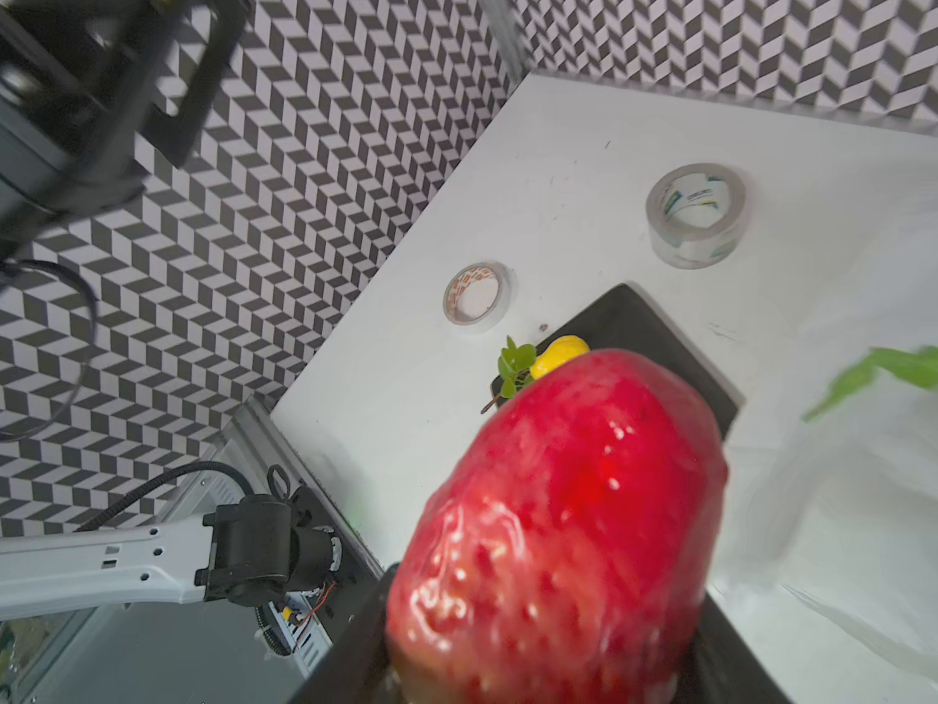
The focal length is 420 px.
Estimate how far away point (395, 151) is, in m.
0.699
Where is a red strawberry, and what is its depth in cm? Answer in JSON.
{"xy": [547, 593], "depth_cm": 6.0}
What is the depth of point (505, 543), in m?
0.063
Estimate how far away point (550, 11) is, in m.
0.616
